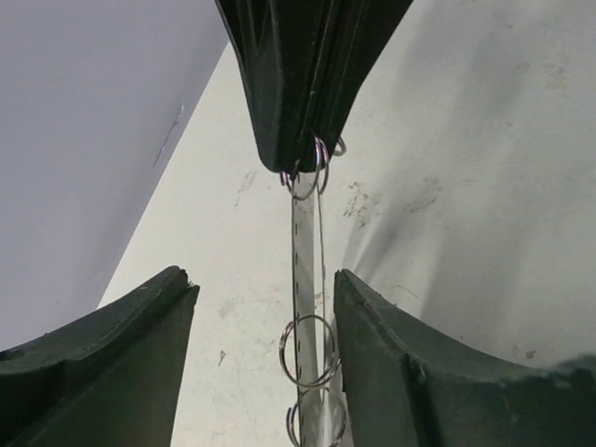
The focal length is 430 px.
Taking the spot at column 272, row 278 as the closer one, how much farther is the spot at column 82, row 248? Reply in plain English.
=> The distance from the camera to the spot at column 82, row 248 exceeds that to the spot at column 272, row 278 by 23.9 centimetres.
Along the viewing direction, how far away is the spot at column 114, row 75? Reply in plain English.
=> The z-distance from the camera to the spot at column 114, row 75 is 55.0 centimetres.
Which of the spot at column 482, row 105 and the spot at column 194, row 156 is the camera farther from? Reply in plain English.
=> From the camera's viewpoint, the farther of the spot at column 482, row 105 and the spot at column 194, row 156 is the spot at column 194, row 156.
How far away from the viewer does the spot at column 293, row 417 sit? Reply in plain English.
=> The depth of the spot at column 293, row 417 is 24.9 centimetres.
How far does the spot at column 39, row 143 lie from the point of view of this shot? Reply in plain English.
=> The spot at column 39, row 143 appears at a camera distance of 50.5 centimetres.
